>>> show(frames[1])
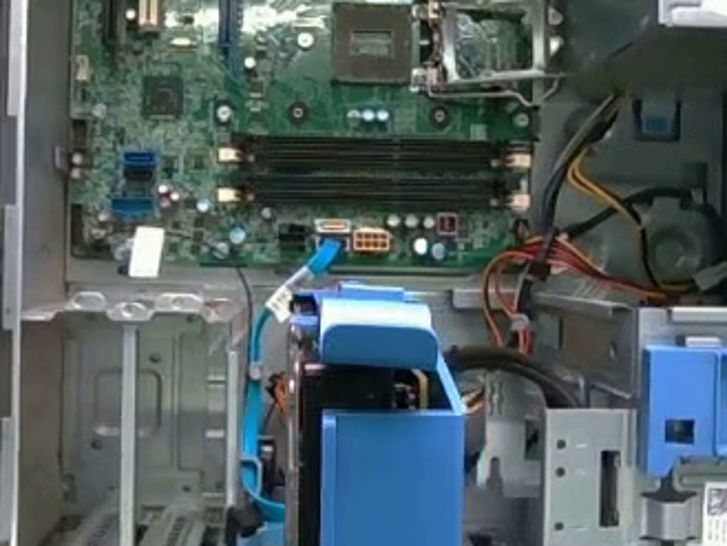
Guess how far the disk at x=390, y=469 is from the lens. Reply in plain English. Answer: The disk at x=390, y=469 is at a depth of 120 millimetres.
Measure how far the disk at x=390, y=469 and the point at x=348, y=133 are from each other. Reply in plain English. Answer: Measured in 3D, the distance from the disk at x=390, y=469 to the point at x=348, y=133 is 354 millimetres.
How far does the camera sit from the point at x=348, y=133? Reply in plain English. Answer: The distance from the camera to the point at x=348, y=133 is 459 millimetres.
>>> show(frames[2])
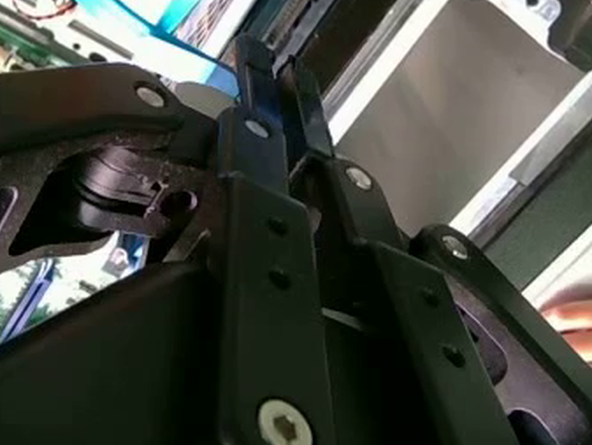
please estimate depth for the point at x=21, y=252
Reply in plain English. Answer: The z-distance from the camera to the point at x=21, y=252 is 101 millimetres.
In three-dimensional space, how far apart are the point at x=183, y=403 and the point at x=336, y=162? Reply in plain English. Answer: The point at x=183, y=403 and the point at x=336, y=162 sit about 66 millimetres from each other.
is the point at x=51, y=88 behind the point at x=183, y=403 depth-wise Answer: yes
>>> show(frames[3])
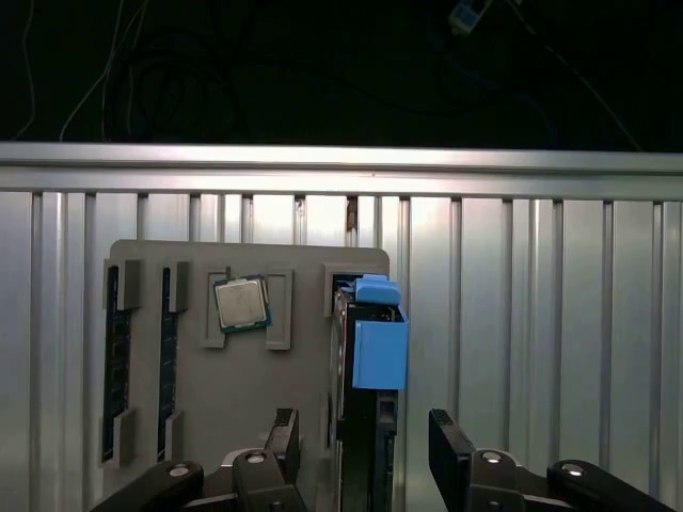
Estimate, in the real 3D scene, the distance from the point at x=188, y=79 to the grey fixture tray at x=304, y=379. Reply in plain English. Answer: The actual distance between the point at x=188, y=79 and the grey fixture tray at x=304, y=379 is close to 1071 millimetres.
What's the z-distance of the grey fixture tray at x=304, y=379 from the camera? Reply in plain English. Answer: Judging by eye, the grey fixture tray at x=304, y=379 is 314 millimetres from the camera.
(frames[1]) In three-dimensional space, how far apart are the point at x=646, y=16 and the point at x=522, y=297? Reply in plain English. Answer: The distance from the point at x=646, y=16 to the point at x=522, y=297 is 160 millimetres.
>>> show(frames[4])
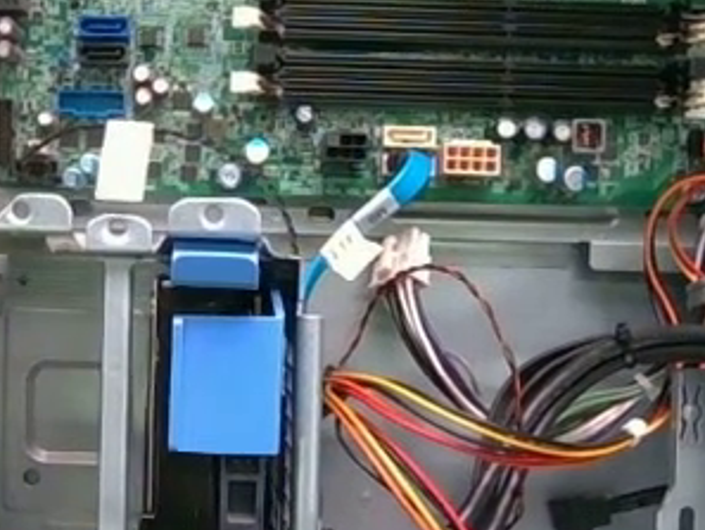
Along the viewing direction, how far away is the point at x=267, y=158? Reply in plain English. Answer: The z-distance from the camera to the point at x=267, y=158 is 315 millimetres.
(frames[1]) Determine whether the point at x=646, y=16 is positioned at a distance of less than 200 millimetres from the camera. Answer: no
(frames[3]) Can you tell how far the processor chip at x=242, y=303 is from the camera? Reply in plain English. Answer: Looking through the camera, the processor chip at x=242, y=303 is about 301 millimetres away.
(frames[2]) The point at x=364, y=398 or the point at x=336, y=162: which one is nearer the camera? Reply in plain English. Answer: Between the point at x=336, y=162 and the point at x=364, y=398, the nearer to the camera turns out to be the point at x=364, y=398.
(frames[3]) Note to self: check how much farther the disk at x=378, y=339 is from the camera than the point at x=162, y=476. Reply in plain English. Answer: The distance from the camera to the disk at x=378, y=339 minus the distance to the point at x=162, y=476 comes out to 63 millimetres.
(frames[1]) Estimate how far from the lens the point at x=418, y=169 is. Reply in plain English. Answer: In camera coordinates, the point at x=418, y=169 has a depth of 458 millimetres.
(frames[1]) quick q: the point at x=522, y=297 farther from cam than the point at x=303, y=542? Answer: yes
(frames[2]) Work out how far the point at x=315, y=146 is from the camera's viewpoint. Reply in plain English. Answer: From where the picture was taken, the point at x=315, y=146 is about 131 millimetres away.
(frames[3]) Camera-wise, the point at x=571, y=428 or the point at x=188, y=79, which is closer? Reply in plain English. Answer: Looking at the point at x=571, y=428 and the point at x=188, y=79, the camera sits closer to the point at x=571, y=428.
